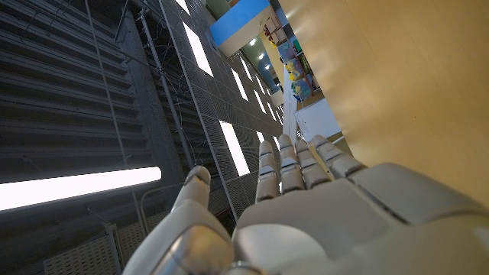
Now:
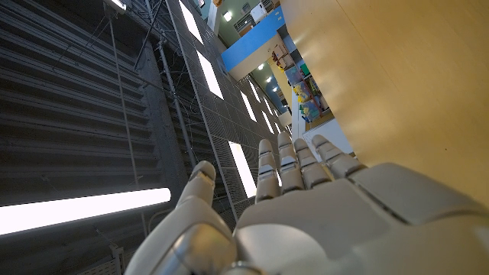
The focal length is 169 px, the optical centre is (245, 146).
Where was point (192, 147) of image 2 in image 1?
[181, 126]
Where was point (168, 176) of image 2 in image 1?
[158, 156]
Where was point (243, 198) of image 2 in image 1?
[234, 176]
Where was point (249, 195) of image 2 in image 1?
[240, 174]
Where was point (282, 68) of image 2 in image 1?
[274, 43]
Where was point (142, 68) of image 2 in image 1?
[123, 41]
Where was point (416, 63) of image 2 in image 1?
[395, 35]
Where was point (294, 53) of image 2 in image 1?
[287, 27]
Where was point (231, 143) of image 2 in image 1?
[222, 122]
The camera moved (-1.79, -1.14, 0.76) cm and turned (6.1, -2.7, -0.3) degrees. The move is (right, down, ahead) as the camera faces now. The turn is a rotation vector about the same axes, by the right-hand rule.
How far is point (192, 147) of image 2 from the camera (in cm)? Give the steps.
Same point in image 1: (181, 126)
Lens distortion: small
With the camera's turn undone = (181, 126) rotated by (-6.1, 2.7, 0.3) degrees = (190, 144)
Parallax in y = 144 - 147 = -3 px, too small to triangulate
Depth by eye ~ 316.7 cm
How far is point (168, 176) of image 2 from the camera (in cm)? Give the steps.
Same point in image 1: (158, 156)
Lens distortion: small
With the camera's turn undone = (158, 156) rotated by (-6.1, 2.7, 0.3) degrees = (167, 173)
Parallax in y = 173 - 176 = -3 px, too small to triangulate
Depth by eye ~ 271.7 cm
